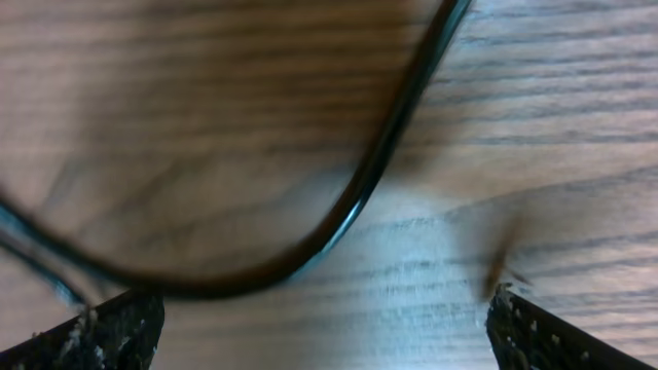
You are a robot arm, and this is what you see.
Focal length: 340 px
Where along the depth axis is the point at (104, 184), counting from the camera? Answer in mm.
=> around 98 mm
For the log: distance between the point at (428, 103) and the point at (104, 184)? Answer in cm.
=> around 9.4 cm
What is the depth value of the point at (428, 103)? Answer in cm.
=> around 7.7 cm
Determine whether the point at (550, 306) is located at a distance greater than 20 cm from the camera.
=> no
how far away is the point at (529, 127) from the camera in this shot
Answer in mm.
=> around 76 mm
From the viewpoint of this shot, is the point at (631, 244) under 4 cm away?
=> no
